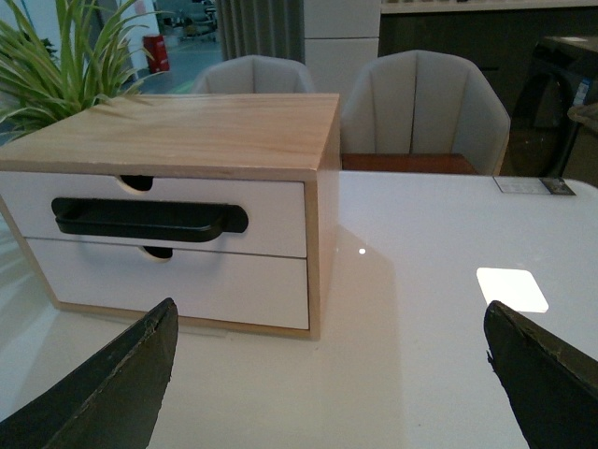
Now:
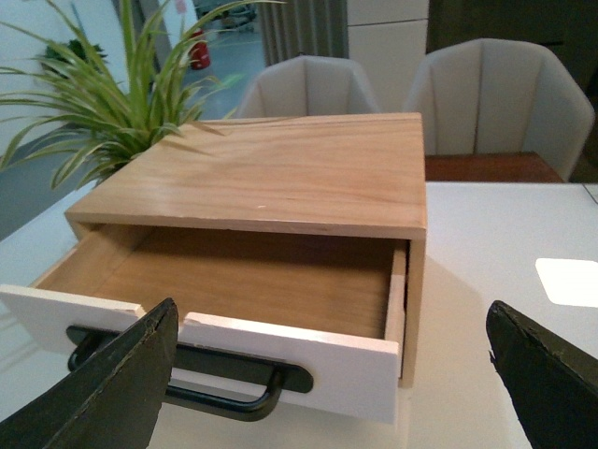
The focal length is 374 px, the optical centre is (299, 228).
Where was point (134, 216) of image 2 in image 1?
[46, 162]
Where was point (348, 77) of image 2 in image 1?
[293, 76]
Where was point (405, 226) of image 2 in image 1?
[297, 168]
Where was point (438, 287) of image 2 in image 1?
[356, 259]
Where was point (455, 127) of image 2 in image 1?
[392, 130]
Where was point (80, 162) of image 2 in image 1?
[1, 121]
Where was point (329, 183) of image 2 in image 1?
[240, 139]
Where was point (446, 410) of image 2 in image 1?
[348, 358]
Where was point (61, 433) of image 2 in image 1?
on the gripper
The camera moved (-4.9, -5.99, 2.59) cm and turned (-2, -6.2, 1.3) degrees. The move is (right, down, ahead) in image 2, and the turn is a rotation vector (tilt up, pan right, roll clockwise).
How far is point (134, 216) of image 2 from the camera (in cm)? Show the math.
Match in image 1: (46, 162)
Lens distortion: small
Without the rotation = (46, 162) rotated by (2, 6.2, -1.3) degrees = (98, 158)
Shift in y = 158 − 216 = -58 px
Pixels from centre = 158 − 228 = -70 px
Depth = (focal length × move down − pixels from centre × move ahead) / shift = (374 × (-5.99) − (-70) × 2.59) / (-58) = (-2240.26 − (-181.3)) / (-58) = -2058.96 / (-58) = 35.5 cm
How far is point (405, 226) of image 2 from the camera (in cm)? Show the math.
Match in image 1: (297, 168)
Lens distortion: small
Without the rotation = (297, 168) rotated by (2, 6.2, -1.3) degrees = (336, 154)
Shift in y = 154 − 226 = -72 px
Pixels from centre = 154 − 228 = -74 px
Depth = (focal length × move down − pixels from centre × move ahead) / shift = (374 × (-5.99) − (-74) × 2.59) / (-72) = (-2240.26 − (-191.66)) / (-72) = -2048.6 / (-72) = 28.5 cm
